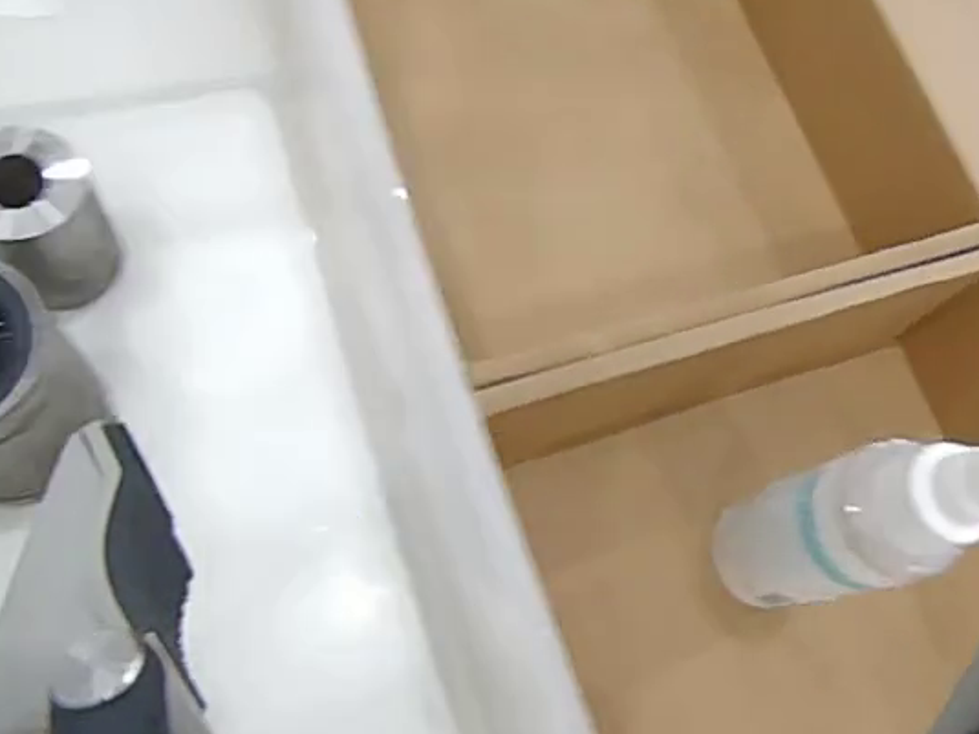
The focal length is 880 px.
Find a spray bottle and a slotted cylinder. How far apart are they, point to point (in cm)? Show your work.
Spray bottle: pixel (851, 535), depth ≈ 23.6 cm
Slotted cylinder: pixel (32, 215), depth ≈ 24.4 cm
Gap across the image ≈ 24.5 cm
Depth gap = 24.4 - 23.6 = 0.8 cm
Total distance = sqrt(gap across the image^2 + depth gap^2) = sqrt(24.5^2 + 0.8^2) = 24.5 cm
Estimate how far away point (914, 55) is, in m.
0.341
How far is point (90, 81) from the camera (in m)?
0.302
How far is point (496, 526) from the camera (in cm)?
20.4
